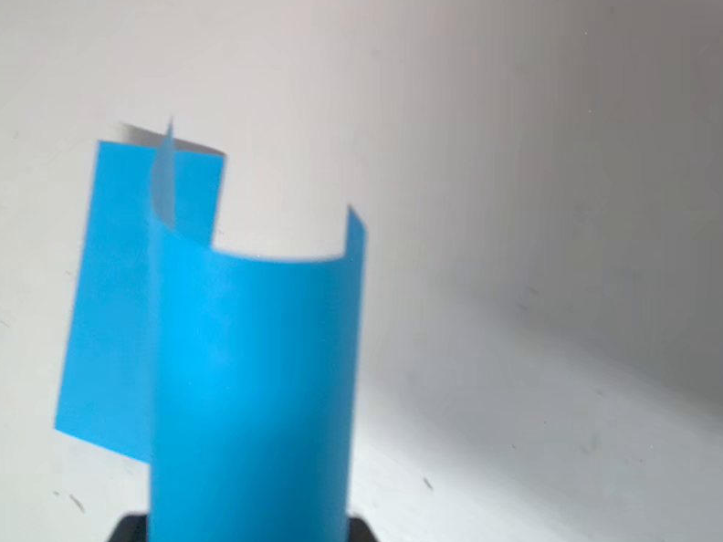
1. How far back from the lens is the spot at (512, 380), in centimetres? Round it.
The depth is 20 centimetres.
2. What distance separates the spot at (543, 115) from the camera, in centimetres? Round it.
Its depth is about 20 centimetres.
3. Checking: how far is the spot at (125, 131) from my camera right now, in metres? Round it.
Approximately 0.26 metres.
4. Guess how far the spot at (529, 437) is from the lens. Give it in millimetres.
199 millimetres from the camera.
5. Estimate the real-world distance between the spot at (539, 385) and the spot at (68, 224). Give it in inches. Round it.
About 8 inches, straight-line.
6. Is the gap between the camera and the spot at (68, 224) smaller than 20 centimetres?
No
